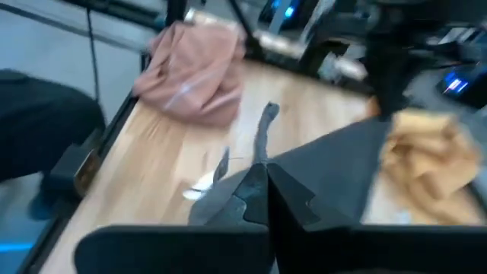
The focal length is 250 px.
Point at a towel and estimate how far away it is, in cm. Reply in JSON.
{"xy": [188, 84], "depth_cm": 43.3}
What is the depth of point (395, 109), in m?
0.269
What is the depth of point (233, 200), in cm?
7.1
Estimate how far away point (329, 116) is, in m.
0.577
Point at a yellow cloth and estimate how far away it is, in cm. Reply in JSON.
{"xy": [430, 155], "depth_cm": 49.2}
